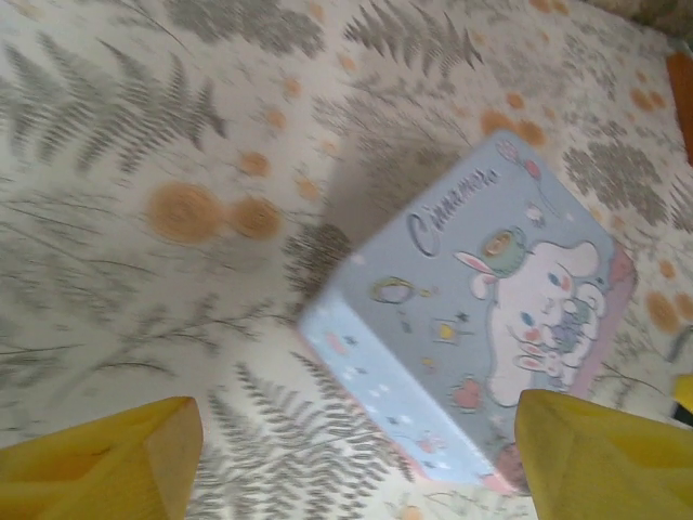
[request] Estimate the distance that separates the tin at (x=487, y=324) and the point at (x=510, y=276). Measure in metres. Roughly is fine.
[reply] ~0.03 metres
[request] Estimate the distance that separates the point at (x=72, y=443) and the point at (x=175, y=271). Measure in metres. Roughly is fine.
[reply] ~0.16 metres
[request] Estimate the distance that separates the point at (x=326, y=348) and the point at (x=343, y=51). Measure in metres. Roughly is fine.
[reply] ~0.26 metres
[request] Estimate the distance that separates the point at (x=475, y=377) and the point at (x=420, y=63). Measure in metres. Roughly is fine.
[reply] ~0.30 metres
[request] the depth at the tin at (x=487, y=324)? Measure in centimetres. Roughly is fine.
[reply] ~20 centimetres
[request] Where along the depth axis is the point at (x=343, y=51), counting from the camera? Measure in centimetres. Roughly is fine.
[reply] ~35 centimetres
